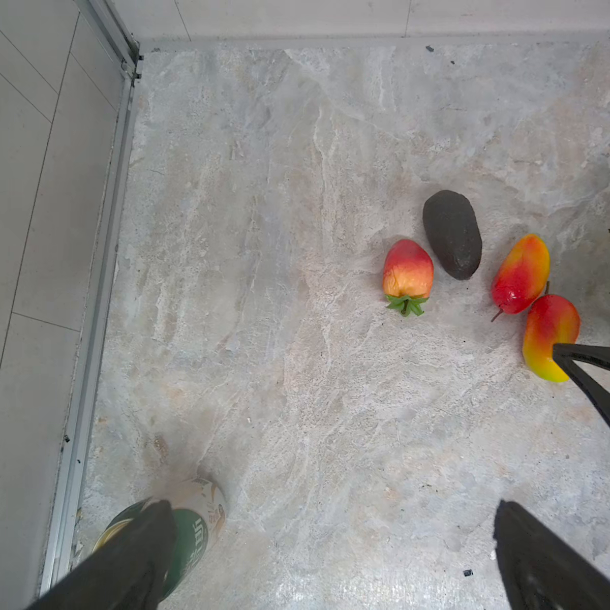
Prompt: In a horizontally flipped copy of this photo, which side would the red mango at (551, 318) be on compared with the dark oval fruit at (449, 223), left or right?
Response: Left.

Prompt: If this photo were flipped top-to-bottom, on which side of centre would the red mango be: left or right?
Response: Right.

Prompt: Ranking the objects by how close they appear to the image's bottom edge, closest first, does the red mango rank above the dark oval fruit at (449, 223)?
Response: Yes.

